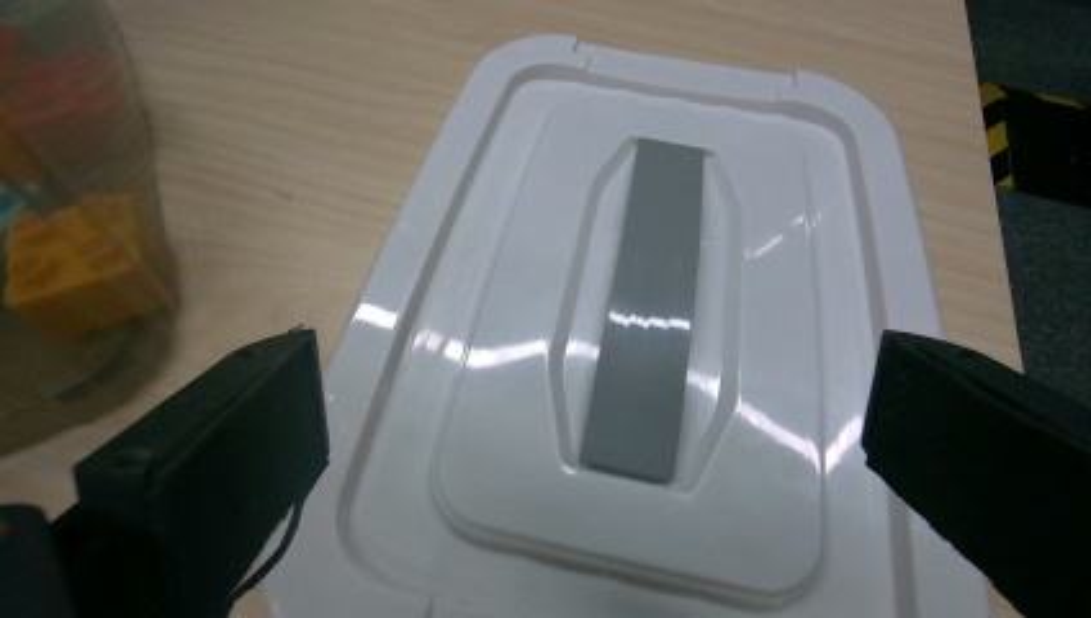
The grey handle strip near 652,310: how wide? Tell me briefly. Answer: I'd say 24 mm.
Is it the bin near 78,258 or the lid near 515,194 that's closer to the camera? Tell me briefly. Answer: Looks like the bin.
